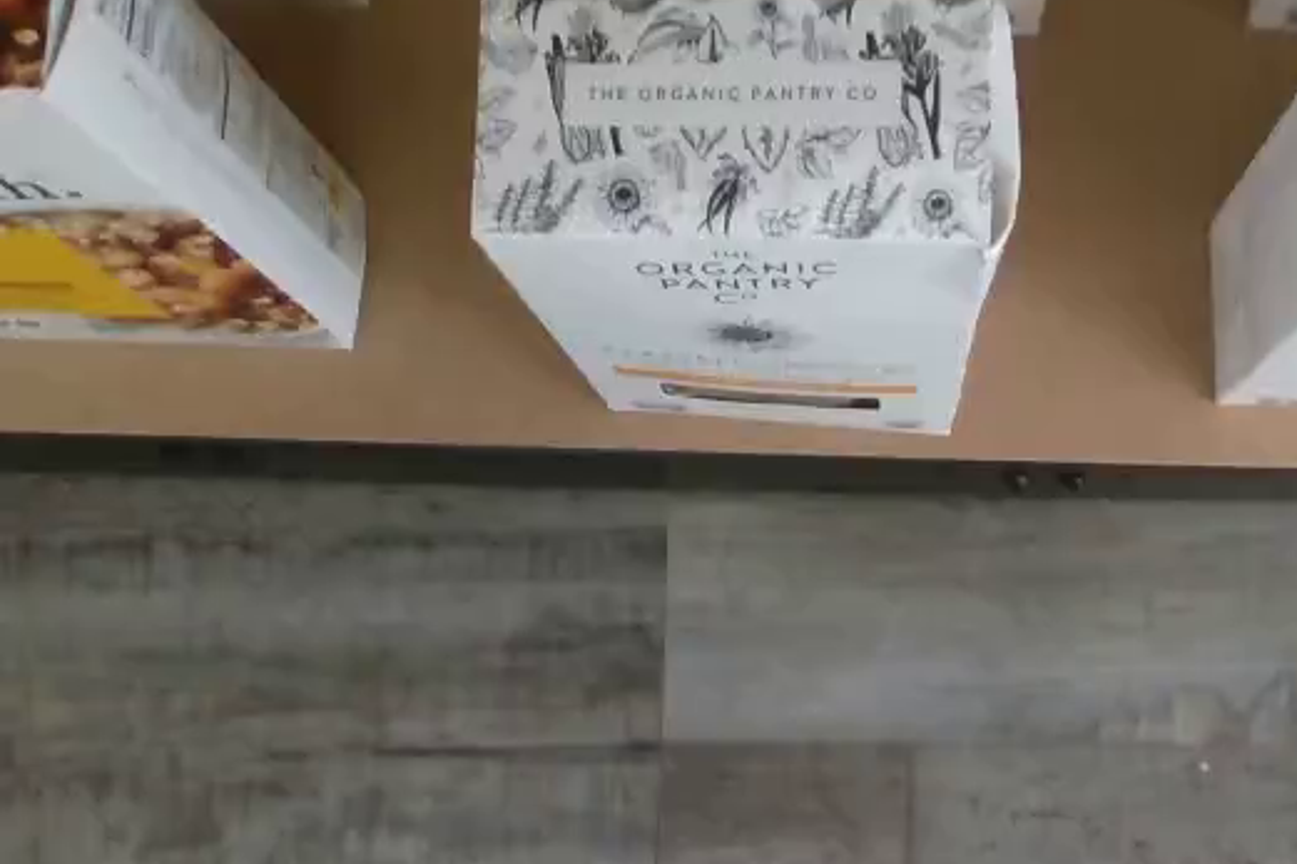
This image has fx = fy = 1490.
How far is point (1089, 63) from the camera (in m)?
0.534
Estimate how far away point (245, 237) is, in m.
0.433
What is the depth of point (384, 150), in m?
0.537
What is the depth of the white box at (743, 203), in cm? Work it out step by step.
True span ≈ 12.2 cm
Edges: (477, 191), (1012, 216)
Span in pixels = √((1012 − 477)² + (216 − 191)²) = 536 px
Distance from the camera = focal length × true span / span in pixels = 1490 × 12.2 / 536 = 33.9 cm
